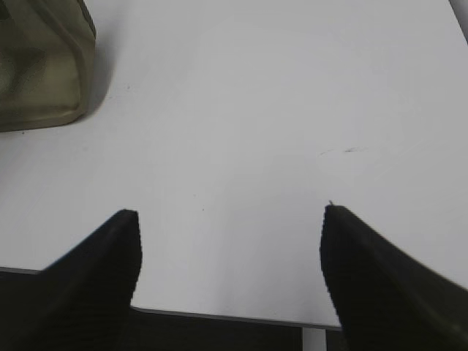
Image up/down needed from the gripper's centerline for the bag at (x=47, y=36):
up
the bag at (x=47, y=36) offset from gripper (L/R):
left: 0.163 m
approach-axis distance from fingertips to the bag at (x=47, y=36):
0.252 m
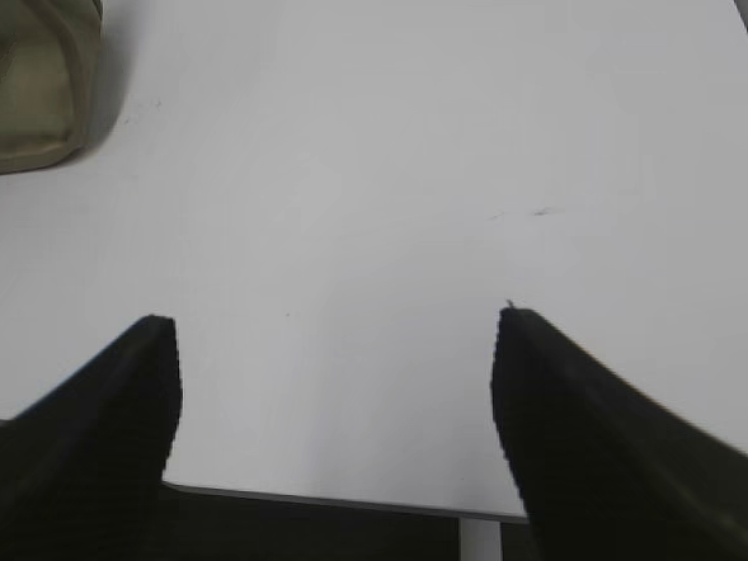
Image up/down needed from the gripper's centerline for the bag at (x=18, y=14):
up
the bag at (x=18, y=14) offset from gripper (L/R):
left: 0.163 m
approach-axis distance from fingertips to the bag at (x=18, y=14):
0.253 m
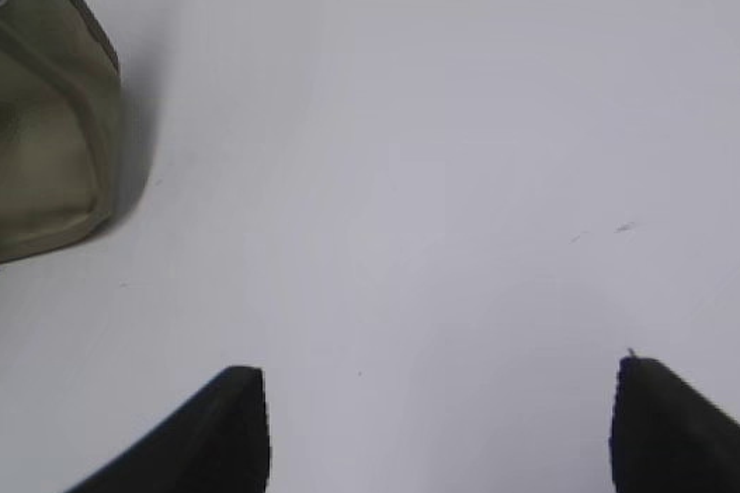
Image up/down needed from the gripper's centerline for the bag at (x=56, y=58):
up
the bag at (x=56, y=58) offset from gripper (L/R):
left: 0.182 m
approach-axis distance from fingertips to the bag at (x=56, y=58):
0.256 m
